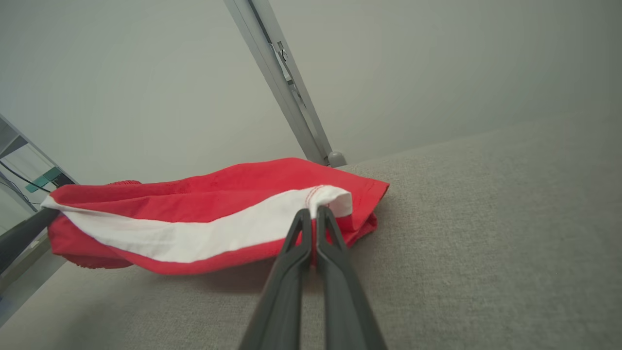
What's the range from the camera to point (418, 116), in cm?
49.4 cm.

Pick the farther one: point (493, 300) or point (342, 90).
Point (342, 90).

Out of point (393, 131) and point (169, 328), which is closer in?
Point (169, 328).

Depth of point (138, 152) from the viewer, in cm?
77.6 cm.

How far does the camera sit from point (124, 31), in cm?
52.4 cm.

